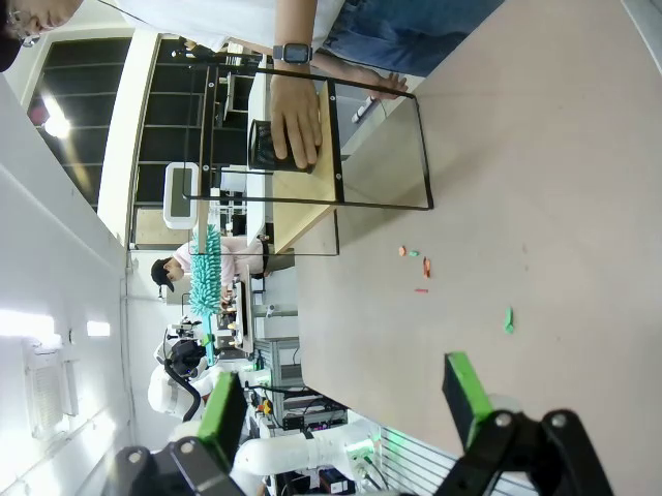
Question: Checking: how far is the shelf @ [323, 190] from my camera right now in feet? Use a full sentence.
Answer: From the lens, the shelf @ [323, 190] is about 1.8 feet away.

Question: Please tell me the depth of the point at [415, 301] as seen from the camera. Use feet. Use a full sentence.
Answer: The scene depth at the point at [415, 301] is 2.0 feet.

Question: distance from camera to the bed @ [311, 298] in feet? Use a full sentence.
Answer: I don't see a bed.

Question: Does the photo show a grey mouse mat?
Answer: Nope.

